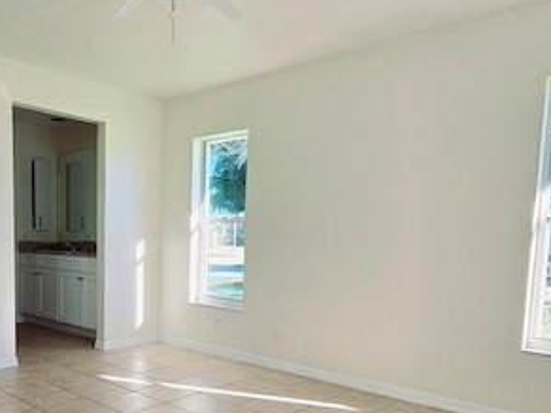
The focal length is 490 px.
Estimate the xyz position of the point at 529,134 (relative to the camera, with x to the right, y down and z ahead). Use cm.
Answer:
(145, -37, 345)

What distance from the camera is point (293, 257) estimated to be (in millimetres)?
4286

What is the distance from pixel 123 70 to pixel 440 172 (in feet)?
8.56

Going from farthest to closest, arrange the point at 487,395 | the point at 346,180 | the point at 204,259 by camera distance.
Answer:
the point at 204,259
the point at 346,180
the point at 487,395

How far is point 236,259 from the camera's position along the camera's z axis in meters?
4.74

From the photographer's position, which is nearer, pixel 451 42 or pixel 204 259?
pixel 451 42

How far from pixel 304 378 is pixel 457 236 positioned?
5.24 ft

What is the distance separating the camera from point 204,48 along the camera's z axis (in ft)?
12.6

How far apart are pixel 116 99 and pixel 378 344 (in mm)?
3269

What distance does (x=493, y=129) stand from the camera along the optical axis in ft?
11.7

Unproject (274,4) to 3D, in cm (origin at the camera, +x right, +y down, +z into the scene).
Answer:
(-6, -116, 324)

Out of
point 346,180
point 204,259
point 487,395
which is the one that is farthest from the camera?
point 204,259

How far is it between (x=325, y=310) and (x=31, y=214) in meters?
4.22

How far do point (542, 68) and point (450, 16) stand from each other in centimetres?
63

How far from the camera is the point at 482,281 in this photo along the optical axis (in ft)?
11.5

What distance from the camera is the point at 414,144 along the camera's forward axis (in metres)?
3.81

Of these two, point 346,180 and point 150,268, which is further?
point 150,268

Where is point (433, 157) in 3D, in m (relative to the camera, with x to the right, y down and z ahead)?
(1.00, -0.28, 3.74)

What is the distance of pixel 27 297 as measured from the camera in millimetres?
5755

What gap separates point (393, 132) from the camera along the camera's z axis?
3.90 metres

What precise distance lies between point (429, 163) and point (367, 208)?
51 cm

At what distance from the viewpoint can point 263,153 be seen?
452 centimetres
